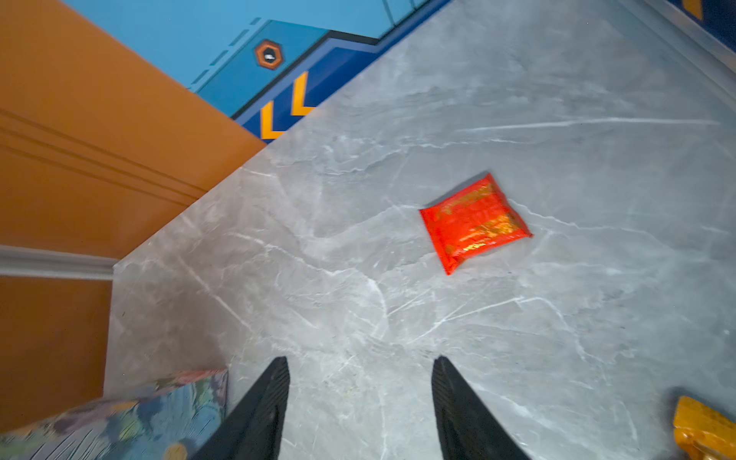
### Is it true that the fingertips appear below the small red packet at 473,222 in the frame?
yes

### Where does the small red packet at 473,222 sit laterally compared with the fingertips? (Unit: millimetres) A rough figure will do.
128 right

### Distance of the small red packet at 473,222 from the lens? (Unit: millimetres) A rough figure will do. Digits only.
294

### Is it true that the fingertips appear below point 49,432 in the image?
no

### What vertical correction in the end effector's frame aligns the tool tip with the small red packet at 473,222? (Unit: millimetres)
42 down

